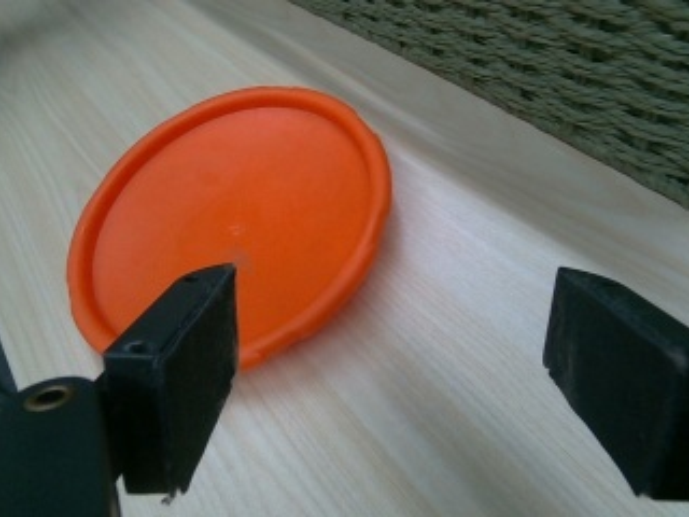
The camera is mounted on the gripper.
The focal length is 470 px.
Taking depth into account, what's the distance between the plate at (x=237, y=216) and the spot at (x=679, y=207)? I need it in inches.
Around 7.1 in.
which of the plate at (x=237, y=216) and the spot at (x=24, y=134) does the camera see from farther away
The spot at (x=24, y=134).
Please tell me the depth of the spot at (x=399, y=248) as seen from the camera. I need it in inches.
Around 7.7 in.
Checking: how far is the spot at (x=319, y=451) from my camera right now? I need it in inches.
Around 6.5 in.
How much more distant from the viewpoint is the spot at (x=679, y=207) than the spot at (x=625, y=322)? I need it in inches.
Around 3.9 in.
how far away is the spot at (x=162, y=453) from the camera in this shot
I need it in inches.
Around 2.6 in.
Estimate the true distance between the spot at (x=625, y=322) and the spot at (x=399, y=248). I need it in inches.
Around 4.9 in.
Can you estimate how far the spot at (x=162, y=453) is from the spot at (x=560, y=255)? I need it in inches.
Around 6.2 in.
